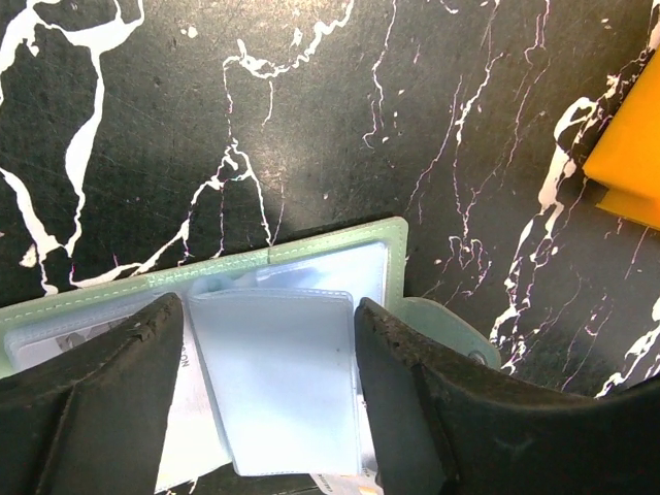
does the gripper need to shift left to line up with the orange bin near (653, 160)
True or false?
false
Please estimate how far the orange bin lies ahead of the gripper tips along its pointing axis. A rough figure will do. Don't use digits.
six centimetres
